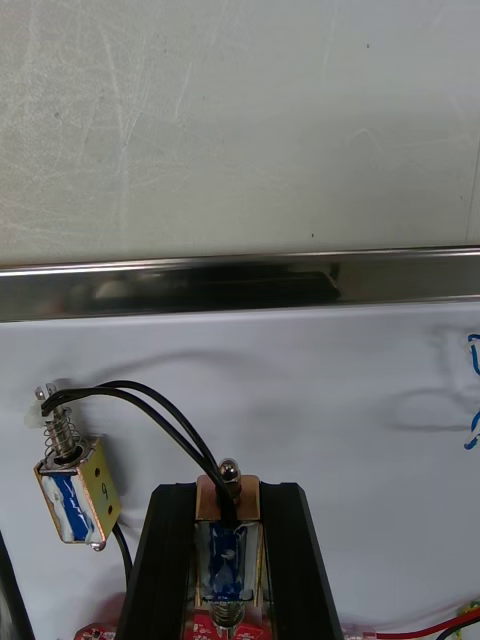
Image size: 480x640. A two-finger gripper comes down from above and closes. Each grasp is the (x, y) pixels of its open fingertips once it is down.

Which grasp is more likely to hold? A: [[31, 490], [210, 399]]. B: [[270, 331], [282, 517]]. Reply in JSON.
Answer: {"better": "A", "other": "misses"}

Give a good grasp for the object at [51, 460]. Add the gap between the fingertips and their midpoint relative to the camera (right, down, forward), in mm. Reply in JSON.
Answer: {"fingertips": [[15, 456], [224, 448]], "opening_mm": 66, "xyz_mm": [-35, 45, 124]}

